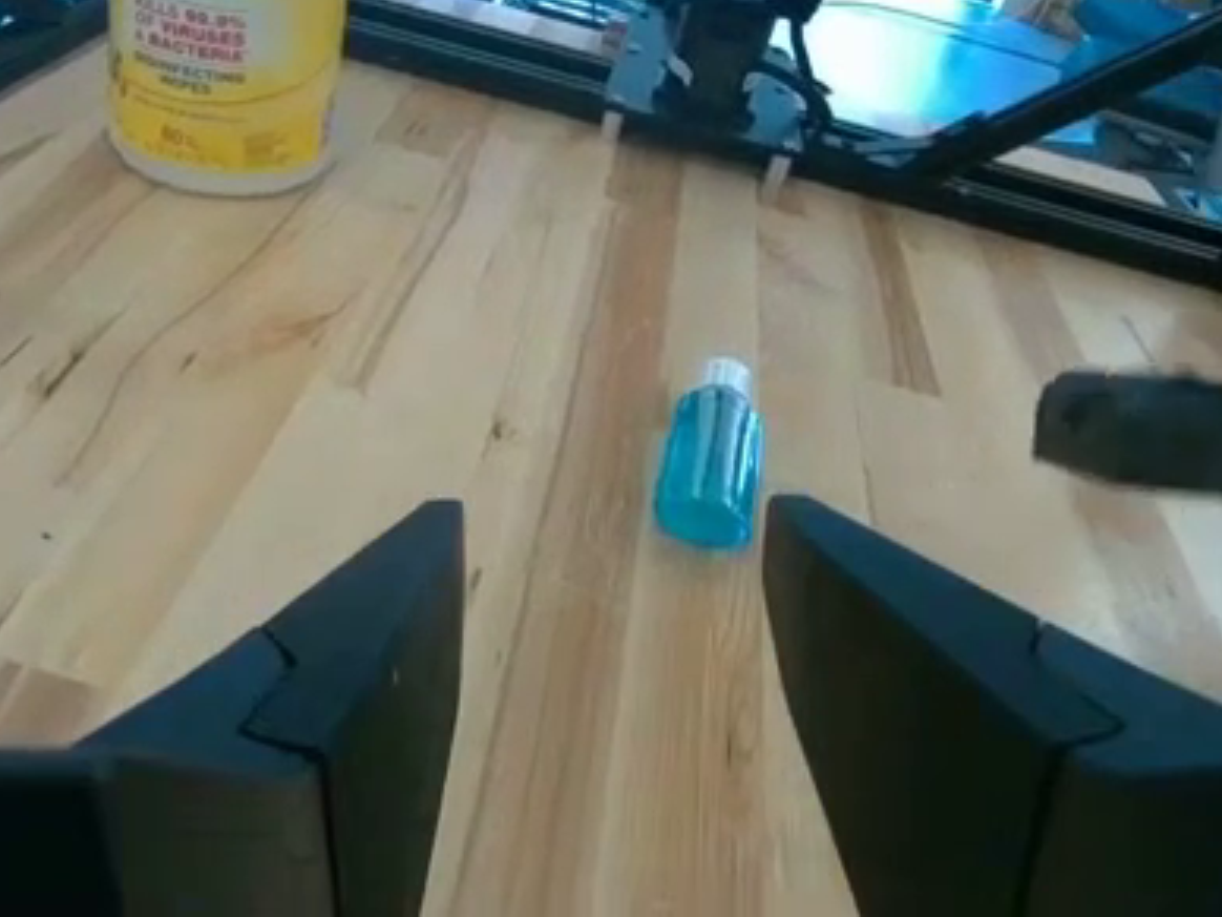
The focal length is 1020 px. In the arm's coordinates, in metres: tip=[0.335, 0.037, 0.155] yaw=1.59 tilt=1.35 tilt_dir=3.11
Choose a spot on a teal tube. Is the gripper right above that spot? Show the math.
Teal tube: pixel (710, 458)
Spot straight below the gripper: below the picture
Offset right in the picture ≈ 0.082 m
Offset up in the picture ≈ 0.207 m
Picture right, in the arm's axes = (cos(yaw), sin(yaw)) = (cos(1.59), sin(1.59)) = (-0.019, 1.000)
Picture up, in the arm's axes = (-sin(yaw), cos(yaw)) = (-1.000, -0.019)
Move = offset right · picture right + offset up · picture up = 0.082 · (-0.019, 1.000) + 0.207 · (-1.000, -0.019) = (-0.209, 0.078) m
Target = tip + move = (0.335, 0.037) + (-0.209, 0.078) = (0.126, 0.115) m
Length of the move = √((-0.209)² + 0.078²) = 0.223 m
Lined up (within 0.02 m)? 0.223 ≥ 0.02, so no
